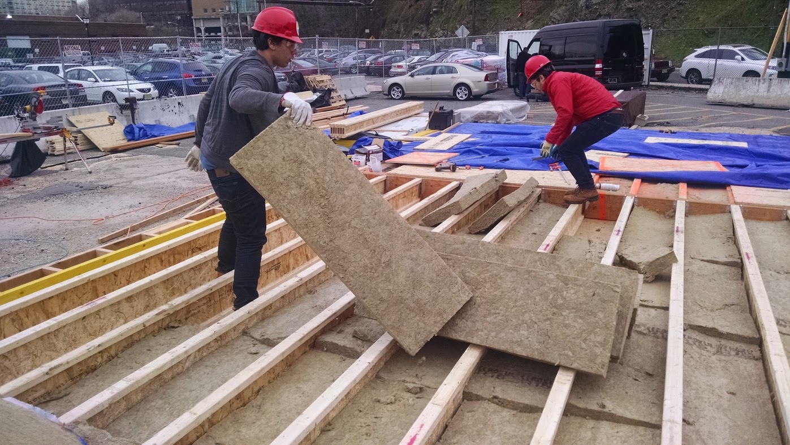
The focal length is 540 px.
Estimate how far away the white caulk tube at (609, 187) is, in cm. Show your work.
Opposite edges: (595, 185), (619, 188)
Physical size ≈ 23.8 cm
Size in pixels = √((619 - 595)² + (188 - 185)²) = 24 px
Distance from the camera = focal length · physical size / size in pixels = 540 · 23.8 / 24 = 535.5 cm
